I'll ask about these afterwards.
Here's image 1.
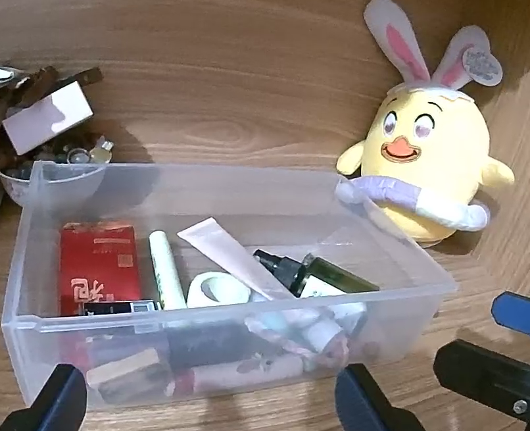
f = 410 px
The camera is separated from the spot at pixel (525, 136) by 387 millimetres.
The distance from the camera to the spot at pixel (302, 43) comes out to 417 millimetres.
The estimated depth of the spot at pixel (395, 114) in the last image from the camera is 415 millimetres.
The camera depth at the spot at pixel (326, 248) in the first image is 376 millimetres.
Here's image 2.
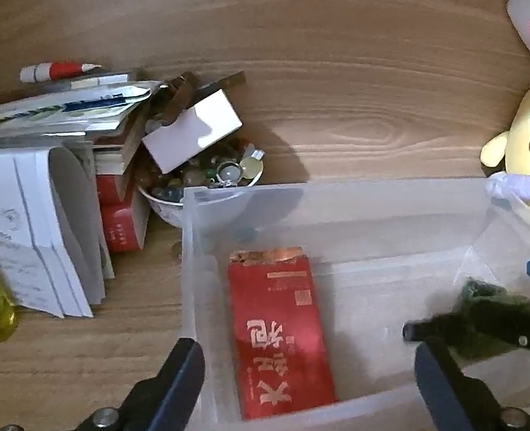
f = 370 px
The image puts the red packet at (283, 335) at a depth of 219 millimetres.
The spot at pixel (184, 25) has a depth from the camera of 288 millimetres.
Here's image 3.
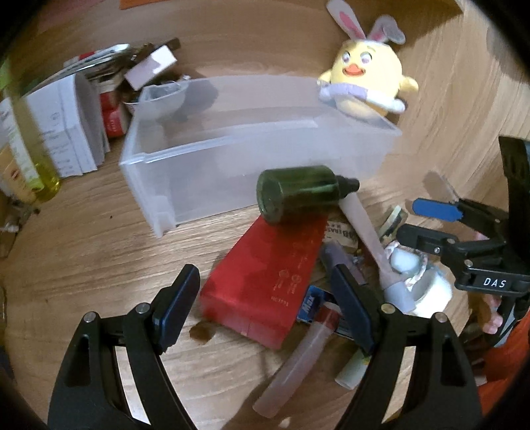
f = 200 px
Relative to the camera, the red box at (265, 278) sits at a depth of 114 millimetres.
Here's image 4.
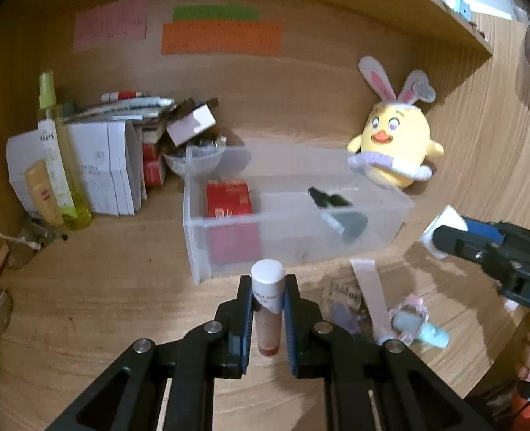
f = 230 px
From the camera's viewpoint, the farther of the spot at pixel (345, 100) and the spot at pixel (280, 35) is the spot at pixel (345, 100).
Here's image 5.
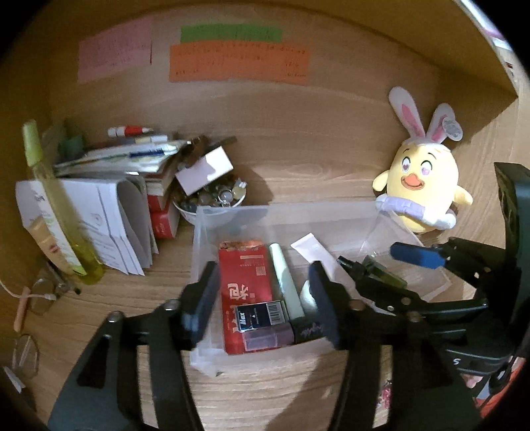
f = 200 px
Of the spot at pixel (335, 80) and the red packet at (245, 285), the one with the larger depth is the spot at pixel (335, 80).
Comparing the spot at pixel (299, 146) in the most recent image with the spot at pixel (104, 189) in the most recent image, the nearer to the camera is the spot at pixel (104, 189) in the most recent image.
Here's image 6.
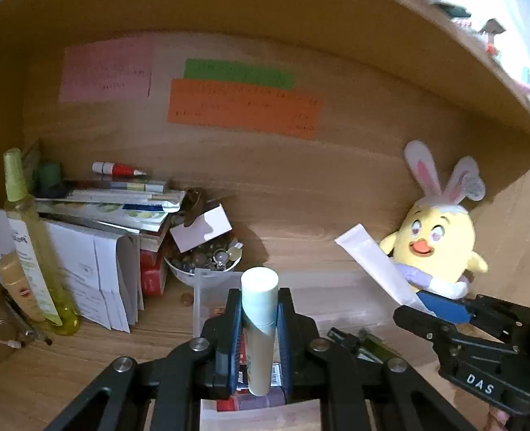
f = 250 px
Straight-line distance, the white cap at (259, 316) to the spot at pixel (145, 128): 302 millimetres.
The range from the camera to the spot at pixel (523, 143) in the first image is 389 millimetres.
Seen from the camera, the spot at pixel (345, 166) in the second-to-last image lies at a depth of 366 millimetres.
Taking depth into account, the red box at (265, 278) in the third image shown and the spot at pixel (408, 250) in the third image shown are 157 millimetres apart.
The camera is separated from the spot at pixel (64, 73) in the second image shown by 272 millimetres.
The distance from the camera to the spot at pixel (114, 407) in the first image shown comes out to 185 millimetres.
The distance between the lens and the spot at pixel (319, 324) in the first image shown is 205 millimetres.
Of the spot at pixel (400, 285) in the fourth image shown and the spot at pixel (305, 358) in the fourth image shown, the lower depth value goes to the spot at pixel (305, 358) in the fourth image shown.
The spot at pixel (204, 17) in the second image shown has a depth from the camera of 287 millimetres.
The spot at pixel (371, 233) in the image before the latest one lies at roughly 291 millimetres from the camera.
